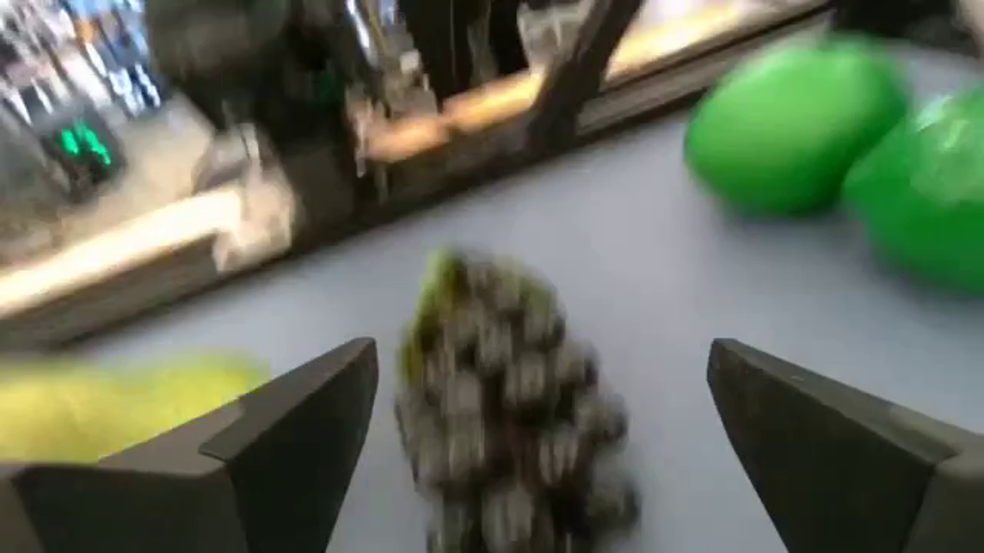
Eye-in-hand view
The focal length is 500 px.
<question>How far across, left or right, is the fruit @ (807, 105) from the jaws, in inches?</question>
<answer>About 4.3 in to the right.</answer>
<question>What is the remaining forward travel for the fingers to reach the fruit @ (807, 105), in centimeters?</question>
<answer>Around 10.6 cm to go.</answer>
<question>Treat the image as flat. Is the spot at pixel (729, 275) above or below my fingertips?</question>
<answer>In the image, the spot at pixel (729, 275) is above the fingertips.</answer>
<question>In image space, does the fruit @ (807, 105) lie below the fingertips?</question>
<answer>No.</answer>
